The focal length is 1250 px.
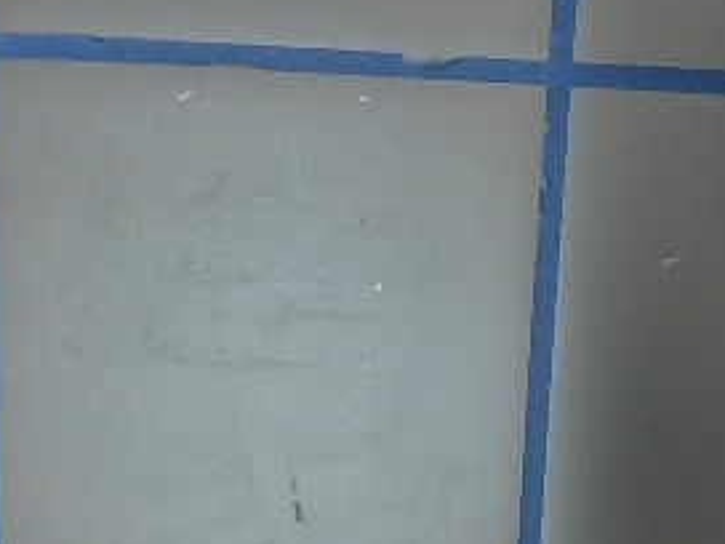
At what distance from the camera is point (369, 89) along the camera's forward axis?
0.52m

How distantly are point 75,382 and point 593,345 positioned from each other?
0.733 feet

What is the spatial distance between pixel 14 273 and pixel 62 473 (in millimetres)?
90

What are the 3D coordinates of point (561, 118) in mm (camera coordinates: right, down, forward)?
(81, -63, 509)

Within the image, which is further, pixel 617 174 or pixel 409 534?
pixel 409 534

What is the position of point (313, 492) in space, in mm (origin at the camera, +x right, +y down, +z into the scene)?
(-21, 96, 548)

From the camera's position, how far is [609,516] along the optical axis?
1.740ft

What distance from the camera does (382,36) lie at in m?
0.52

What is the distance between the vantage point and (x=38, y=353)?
55.6 centimetres

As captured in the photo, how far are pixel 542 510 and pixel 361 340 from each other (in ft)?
0.35

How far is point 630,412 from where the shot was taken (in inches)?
20.55

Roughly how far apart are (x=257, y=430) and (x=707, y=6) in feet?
0.85

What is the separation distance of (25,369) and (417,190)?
187 millimetres

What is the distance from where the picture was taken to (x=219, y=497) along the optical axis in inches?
21.81

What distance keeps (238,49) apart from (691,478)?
0.859 feet

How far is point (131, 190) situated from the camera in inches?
21.22

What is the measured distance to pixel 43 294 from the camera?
55.1 cm

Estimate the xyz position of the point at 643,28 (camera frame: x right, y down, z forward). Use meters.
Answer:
(0.113, -0.098, 0.499)

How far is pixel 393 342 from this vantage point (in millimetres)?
533
